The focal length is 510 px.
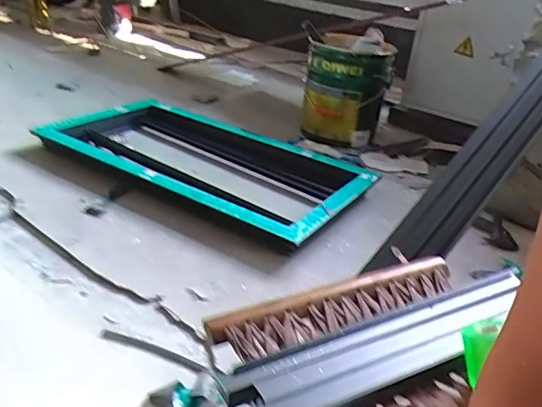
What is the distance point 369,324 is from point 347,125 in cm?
128.0

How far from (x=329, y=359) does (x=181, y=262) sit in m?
0.614

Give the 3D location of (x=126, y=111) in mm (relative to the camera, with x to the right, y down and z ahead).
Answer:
(-454, -291, 1602)

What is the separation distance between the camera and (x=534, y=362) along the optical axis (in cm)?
25.5

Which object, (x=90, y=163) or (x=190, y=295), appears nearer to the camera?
(x=190, y=295)

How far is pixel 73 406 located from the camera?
29.17 inches

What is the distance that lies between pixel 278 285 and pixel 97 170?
1.882 feet

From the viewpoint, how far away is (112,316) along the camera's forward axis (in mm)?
902

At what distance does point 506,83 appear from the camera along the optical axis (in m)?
1.711

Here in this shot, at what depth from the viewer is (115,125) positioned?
158.1 centimetres

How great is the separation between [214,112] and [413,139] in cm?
75.2

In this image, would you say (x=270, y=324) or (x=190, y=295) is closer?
(x=270, y=324)

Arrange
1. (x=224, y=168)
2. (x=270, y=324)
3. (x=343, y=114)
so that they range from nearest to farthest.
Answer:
(x=270, y=324) → (x=224, y=168) → (x=343, y=114)

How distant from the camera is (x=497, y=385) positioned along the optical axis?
265 millimetres

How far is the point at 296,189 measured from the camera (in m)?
1.496

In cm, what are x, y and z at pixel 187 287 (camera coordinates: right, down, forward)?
(-16.1, 16.2, 98.1)

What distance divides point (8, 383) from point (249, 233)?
21.34 inches

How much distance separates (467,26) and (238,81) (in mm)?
1064

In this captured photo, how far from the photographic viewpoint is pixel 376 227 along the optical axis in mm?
1307

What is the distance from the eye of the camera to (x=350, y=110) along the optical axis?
170.3 cm

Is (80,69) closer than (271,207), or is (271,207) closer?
(271,207)

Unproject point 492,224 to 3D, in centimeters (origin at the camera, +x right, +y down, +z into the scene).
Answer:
(57.4, 5.5, 131.8)

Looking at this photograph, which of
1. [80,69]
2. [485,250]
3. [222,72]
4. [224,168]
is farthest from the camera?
[222,72]
